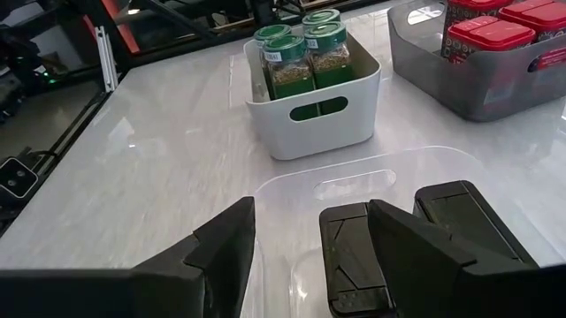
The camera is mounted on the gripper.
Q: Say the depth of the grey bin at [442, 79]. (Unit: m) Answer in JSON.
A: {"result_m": 0.327}
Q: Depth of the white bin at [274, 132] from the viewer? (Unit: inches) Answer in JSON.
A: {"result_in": 11.9}
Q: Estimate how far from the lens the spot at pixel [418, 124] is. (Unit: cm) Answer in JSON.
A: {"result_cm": 32.7}
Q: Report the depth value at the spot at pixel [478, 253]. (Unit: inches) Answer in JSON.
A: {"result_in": 2.5}
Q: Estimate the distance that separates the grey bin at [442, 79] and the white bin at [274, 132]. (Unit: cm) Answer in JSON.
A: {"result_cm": 20.4}
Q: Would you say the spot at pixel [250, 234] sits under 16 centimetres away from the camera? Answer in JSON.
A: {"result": true}
